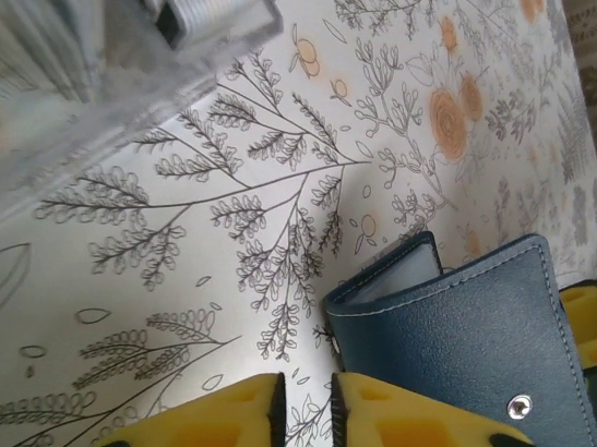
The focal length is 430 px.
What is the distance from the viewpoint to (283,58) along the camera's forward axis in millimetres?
148

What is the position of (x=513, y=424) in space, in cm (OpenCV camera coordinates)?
(6.7, 6.3, 12.9)

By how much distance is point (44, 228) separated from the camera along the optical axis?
3.55 inches

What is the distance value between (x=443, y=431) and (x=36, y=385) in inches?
3.12

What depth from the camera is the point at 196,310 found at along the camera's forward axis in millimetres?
113

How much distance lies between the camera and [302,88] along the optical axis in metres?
0.153

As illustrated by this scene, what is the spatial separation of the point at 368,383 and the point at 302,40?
123 mm

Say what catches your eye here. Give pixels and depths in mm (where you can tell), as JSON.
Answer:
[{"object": "clear plastic stand", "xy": [111, 94]}, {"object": "holder", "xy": [472, 334], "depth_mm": 126}]

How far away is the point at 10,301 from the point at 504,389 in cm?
13.3

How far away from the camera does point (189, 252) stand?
113 mm

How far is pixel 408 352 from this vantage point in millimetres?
125

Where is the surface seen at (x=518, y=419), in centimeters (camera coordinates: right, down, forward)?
(6.9, 6.1, 12.9)

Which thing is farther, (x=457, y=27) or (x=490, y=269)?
(x=457, y=27)

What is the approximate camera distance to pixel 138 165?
0.107m

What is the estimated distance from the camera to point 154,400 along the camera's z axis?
10.2cm

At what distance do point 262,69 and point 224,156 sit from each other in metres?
0.035

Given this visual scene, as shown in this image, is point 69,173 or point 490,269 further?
point 490,269

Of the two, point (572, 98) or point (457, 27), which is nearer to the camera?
point (457, 27)
